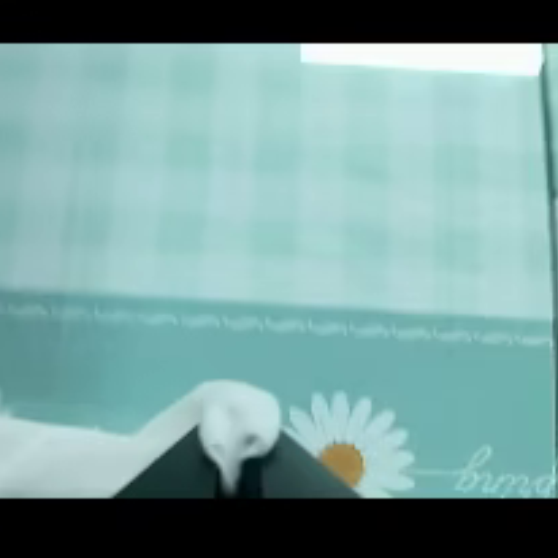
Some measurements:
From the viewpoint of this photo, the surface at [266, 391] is 19.9 inches away.
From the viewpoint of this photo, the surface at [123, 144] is 21.8 inches away.
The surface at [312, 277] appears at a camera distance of 21.3 inches.
